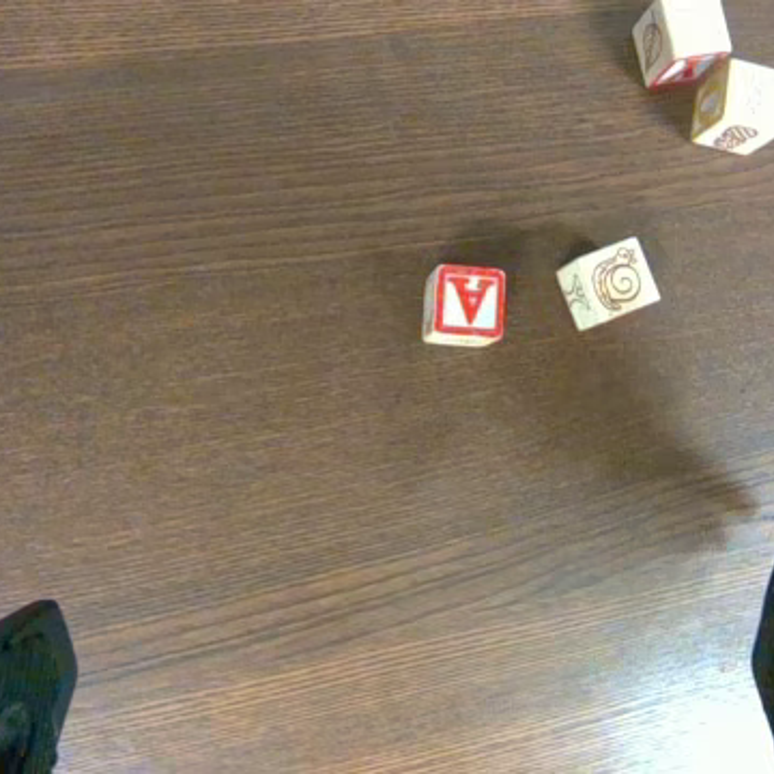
Starting at the red-edged block at (467,289) in the picture, which horizontal direction leads toward the snail-like drawing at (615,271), right or left?
[A] right
[B] left
Answer: A
If the snail-like drawing swapped spots with whatever lies at the centre of the frame, would the snail-like drawing head right or left?
[A] left
[B] right
Answer: A
